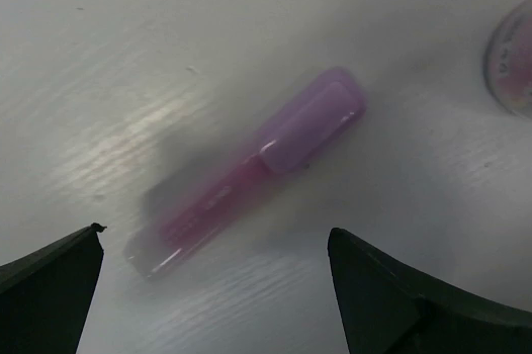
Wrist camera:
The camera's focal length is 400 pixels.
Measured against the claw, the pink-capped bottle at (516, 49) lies right.
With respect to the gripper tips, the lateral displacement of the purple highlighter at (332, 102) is 4.5 cm to the right.
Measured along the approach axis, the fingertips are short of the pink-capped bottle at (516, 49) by 4.4 cm.
